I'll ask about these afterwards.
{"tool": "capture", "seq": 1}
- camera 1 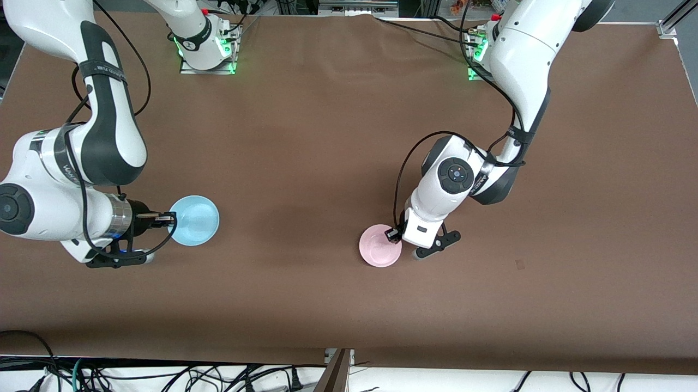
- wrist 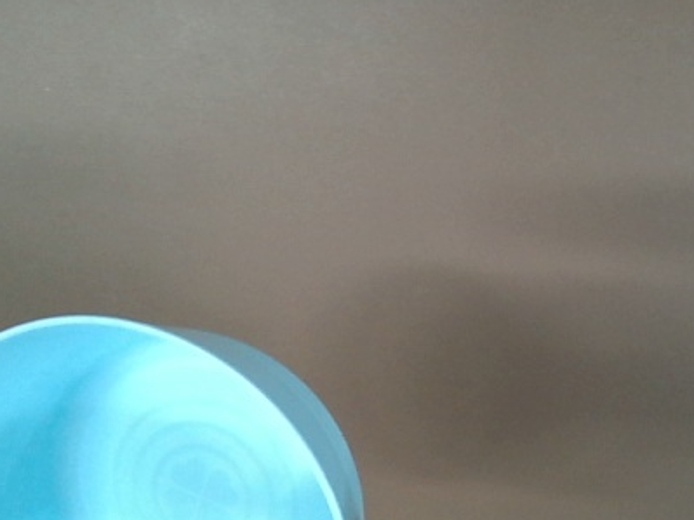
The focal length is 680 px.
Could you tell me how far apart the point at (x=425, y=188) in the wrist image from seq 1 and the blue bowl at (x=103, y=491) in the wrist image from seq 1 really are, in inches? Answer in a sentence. A string stretched from the point at (x=425, y=188) in the wrist image from seq 1 to the blue bowl at (x=103, y=491) in the wrist image from seq 1 would measure 8 in.
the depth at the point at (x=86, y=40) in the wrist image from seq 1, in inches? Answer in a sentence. Measured from the camera, the point at (x=86, y=40) in the wrist image from seq 1 is 14 in away.
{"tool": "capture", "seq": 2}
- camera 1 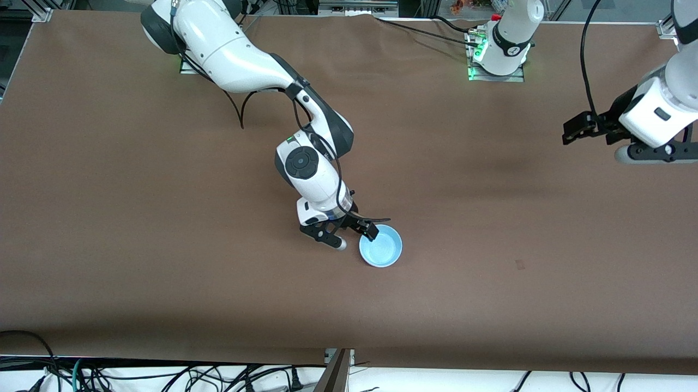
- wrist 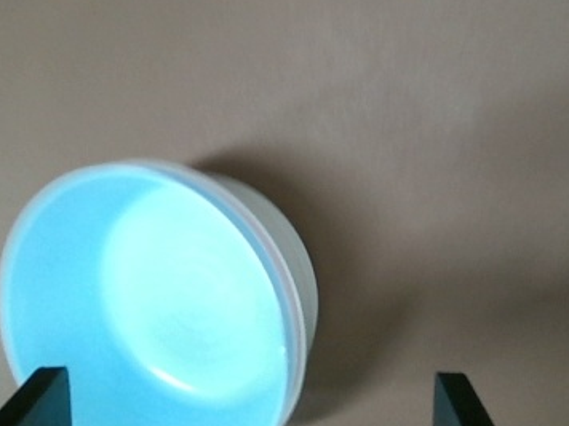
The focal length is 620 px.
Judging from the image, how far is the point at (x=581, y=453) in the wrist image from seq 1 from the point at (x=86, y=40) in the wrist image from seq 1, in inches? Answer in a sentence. The Euclidean distance from the point at (x=581, y=453) in the wrist image from seq 1 to the point at (x=86, y=40) in the wrist image from seq 1 measures 14 in.
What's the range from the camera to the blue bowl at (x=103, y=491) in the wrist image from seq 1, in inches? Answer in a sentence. From the lens, the blue bowl at (x=103, y=491) in the wrist image from seq 1 is about 8 in away.
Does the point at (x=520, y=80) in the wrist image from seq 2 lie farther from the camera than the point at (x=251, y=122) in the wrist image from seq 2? no
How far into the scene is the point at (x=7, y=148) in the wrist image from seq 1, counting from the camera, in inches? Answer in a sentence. Along the camera's viewing axis, the point at (x=7, y=148) in the wrist image from seq 1 is 15 in out.
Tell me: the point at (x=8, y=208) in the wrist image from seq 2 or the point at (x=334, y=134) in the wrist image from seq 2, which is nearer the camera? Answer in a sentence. Measured from the camera, the closer of the point at (x=8, y=208) in the wrist image from seq 2 and the point at (x=334, y=134) in the wrist image from seq 2 is the point at (x=334, y=134) in the wrist image from seq 2.
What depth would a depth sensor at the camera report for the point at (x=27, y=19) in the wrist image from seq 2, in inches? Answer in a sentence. The picture puts the point at (x=27, y=19) in the wrist image from seq 2 at a depth of 11 in.
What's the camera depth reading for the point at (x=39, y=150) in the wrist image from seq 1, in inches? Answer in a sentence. The point at (x=39, y=150) in the wrist image from seq 1 has a depth from the camera of 15 in.
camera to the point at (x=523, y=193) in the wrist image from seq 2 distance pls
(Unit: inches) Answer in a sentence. By my estimate, the point at (x=523, y=193) in the wrist image from seq 2 is 9 in from the camera.
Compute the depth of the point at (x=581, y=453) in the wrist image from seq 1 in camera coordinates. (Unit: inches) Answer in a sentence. The point at (x=581, y=453) in the wrist image from seq 1 appears at a camera distance of 14 in.
